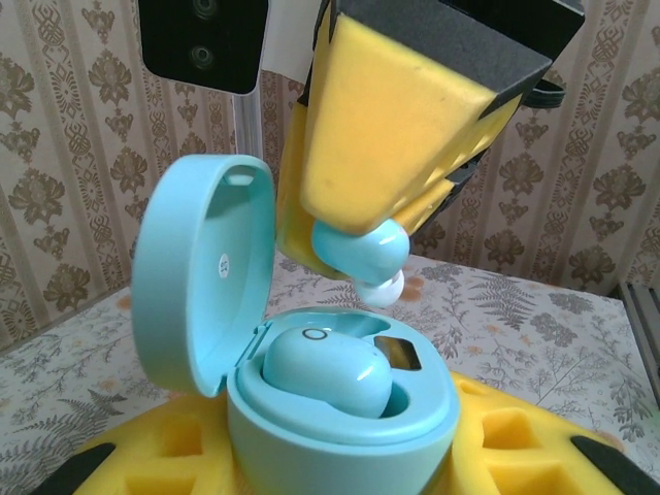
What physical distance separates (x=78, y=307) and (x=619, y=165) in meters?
0.84

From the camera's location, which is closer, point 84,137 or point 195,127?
point 84,137

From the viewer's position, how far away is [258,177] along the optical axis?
0.08 meters

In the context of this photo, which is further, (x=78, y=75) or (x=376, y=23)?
(x=78, y=75)

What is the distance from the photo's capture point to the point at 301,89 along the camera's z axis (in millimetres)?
775

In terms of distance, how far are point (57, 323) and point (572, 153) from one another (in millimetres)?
799

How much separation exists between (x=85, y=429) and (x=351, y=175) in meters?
0.44

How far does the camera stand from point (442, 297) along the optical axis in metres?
0.61

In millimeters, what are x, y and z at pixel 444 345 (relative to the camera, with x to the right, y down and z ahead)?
(142, 125, 512)

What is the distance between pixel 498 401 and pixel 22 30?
62.0cm

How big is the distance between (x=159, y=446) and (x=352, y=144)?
0.06 m

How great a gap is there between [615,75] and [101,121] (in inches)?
28.83

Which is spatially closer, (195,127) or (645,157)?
(645,157)

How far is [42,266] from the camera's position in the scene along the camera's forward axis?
1.759ft

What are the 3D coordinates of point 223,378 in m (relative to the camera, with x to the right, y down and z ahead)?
(-0.018, 0.021, 0.065)

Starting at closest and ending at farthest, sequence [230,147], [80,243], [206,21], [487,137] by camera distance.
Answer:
[487,137] → [206,21] → [80,243] → [230,147]

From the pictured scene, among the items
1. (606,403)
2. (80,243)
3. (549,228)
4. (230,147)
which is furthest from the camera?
(230,147)

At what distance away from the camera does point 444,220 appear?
0.75 meters

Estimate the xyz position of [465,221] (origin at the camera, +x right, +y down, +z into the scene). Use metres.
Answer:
(0.242, -0.049, 0.736)

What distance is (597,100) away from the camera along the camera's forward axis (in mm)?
580

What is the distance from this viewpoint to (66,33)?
50.4 centimetres

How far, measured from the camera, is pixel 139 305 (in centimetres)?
4.9

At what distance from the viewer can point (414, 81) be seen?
7.5cm
